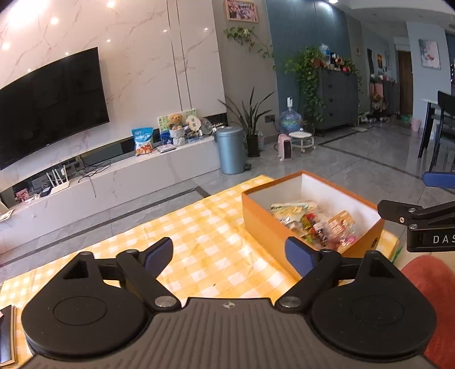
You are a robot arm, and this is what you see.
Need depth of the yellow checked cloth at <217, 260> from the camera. Its depth is about 48.5 cm.
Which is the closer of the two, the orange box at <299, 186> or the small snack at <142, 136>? The orange box is closer to the camera.
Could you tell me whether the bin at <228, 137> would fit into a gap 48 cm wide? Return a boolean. true
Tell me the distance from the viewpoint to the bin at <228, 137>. 176.6 cm, roughly.
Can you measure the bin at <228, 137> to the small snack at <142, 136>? That's roughly 76.5 cm.
